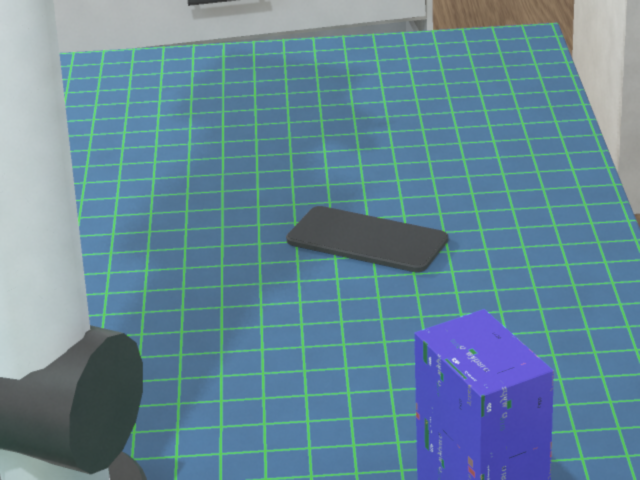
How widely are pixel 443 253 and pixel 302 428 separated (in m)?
0.304

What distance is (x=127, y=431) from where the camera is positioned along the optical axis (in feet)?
4.320

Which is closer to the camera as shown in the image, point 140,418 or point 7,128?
point 7,128

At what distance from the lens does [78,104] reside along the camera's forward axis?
201.1cm

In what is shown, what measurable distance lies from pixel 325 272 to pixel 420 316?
0.395 ft

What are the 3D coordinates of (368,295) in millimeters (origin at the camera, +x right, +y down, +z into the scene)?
(46, 52, 1637)

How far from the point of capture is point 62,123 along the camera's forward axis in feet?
3.893

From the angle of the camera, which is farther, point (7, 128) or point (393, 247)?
point (393, 247)

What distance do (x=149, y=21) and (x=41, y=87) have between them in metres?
1.435

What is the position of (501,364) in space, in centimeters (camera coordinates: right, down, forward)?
(12.9, 8.9, 123.5)

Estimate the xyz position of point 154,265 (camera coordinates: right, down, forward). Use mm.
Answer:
(-162, 25, 1701)

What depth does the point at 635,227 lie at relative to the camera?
1720mm

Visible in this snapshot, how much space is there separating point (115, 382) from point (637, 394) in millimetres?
469

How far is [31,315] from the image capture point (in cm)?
122.4

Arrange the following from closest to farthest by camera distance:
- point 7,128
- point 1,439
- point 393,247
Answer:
point 7,128, point 1,439, point 393,247

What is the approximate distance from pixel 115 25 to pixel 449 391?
4.720 feet

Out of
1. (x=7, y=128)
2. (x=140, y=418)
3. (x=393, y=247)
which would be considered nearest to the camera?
(x=7, y=128)

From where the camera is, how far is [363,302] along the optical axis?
1627 mm

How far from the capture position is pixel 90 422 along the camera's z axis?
126.1cm

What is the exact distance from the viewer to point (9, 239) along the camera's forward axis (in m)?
1.193

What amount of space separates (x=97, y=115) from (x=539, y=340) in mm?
663

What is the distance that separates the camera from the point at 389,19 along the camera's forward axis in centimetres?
263.3

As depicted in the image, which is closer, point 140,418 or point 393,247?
point 140,418
